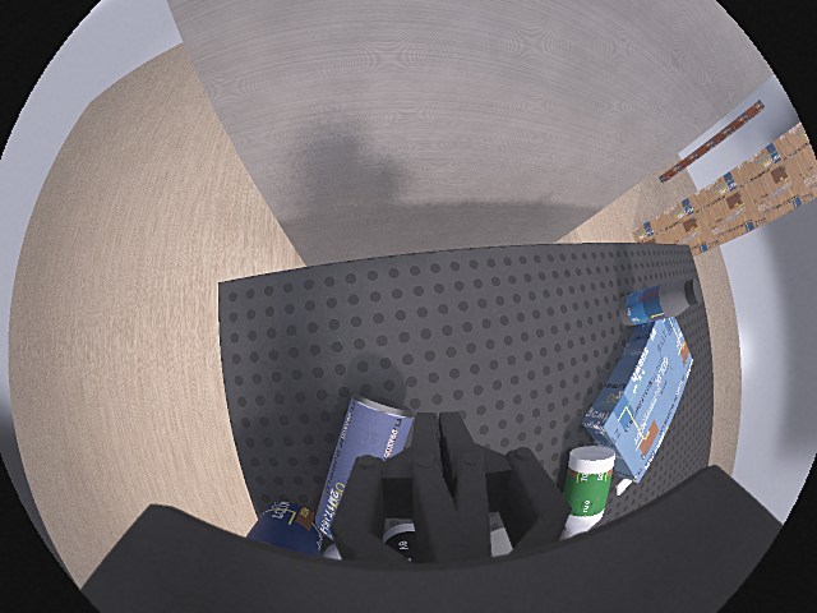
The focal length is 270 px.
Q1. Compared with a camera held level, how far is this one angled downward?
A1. Around 76 deg

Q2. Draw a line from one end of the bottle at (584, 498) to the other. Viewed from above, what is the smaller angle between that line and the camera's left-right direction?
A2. Around 88 deg

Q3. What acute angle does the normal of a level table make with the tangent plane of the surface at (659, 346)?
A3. Around 90 deg

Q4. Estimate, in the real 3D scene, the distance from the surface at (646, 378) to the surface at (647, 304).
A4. Around 0.09 m

